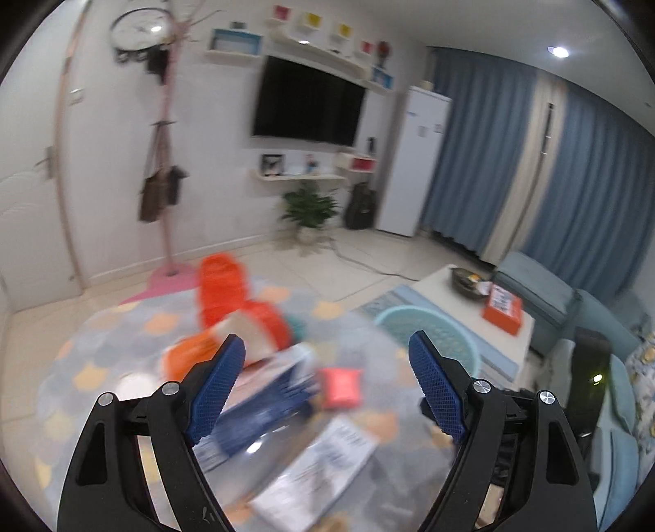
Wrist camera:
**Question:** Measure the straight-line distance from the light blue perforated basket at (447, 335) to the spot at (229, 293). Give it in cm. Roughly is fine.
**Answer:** 54 cm

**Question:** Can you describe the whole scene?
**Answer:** This is a bright living room with white walls, a wall-mounted screen, small shelves, a potted plant and long blue curtains. In the foreground, a black gripper with blue textured pads is held over a round-patterned cloth cluttered with orange, white and blue items. A blue sofa and a low table with a basket on it are on the right.

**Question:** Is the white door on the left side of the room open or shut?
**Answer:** The white door is shut.

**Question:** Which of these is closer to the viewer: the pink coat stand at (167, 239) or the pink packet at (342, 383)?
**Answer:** the pink packet

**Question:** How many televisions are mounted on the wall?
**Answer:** There is one television on the wall.

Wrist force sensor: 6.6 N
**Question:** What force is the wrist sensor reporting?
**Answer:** The wrist sensor is reporting 6.6 N.

